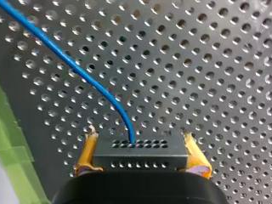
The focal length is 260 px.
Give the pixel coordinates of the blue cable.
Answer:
(80,71)

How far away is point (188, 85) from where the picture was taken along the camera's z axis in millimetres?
280

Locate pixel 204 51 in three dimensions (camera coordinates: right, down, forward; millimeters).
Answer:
(70, -52, 265)

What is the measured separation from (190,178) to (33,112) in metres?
0.25

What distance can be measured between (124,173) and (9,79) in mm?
241

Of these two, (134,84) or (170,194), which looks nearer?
(170,194)

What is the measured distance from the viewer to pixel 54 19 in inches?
10.02

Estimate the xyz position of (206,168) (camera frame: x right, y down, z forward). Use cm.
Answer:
(3.1, 3.0, 11.3)

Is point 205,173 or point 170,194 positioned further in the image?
point 205,173

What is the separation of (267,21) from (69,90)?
8.45 inches

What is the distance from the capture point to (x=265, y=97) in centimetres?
28.5

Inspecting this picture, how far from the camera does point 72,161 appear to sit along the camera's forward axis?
0.32 m

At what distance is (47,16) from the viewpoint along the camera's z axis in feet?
0.83

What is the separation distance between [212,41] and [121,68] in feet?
0.32

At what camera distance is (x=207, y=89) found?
11.08 inches

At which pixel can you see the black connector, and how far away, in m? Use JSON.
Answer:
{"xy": [140, 159], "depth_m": 0.109}

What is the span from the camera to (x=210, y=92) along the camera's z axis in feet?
0.94

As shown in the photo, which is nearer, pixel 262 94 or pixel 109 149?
pixel 109 149

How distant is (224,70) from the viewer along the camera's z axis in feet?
0.89
